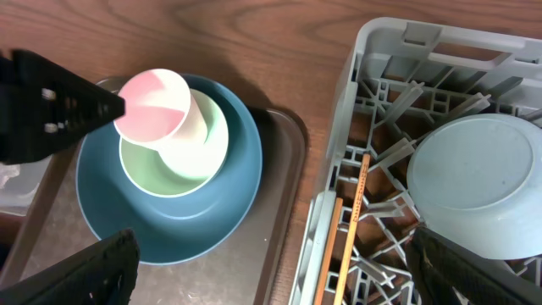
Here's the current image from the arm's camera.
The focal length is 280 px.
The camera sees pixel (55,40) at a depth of 40 centimetres.
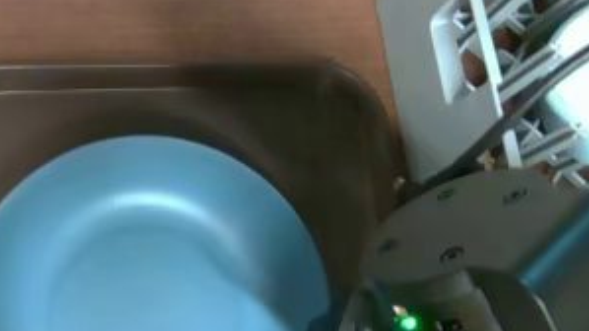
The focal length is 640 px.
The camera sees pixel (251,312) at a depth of 38 centimetres.
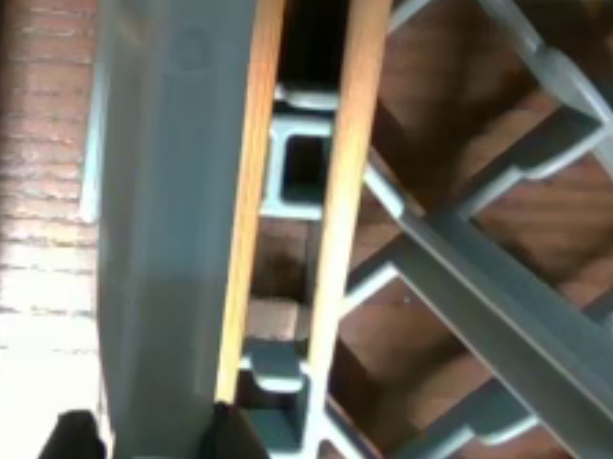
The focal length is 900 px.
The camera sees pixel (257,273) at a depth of 19 centimetres.
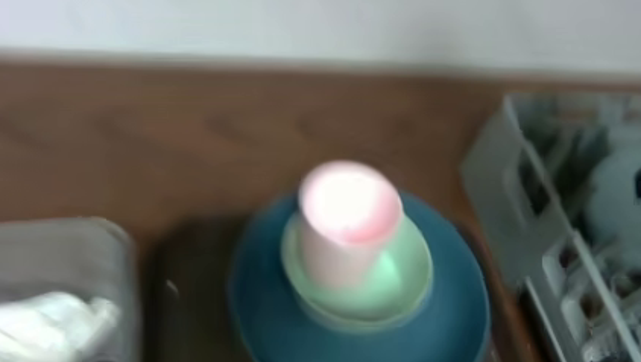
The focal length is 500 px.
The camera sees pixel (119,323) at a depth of 36 centimetres.
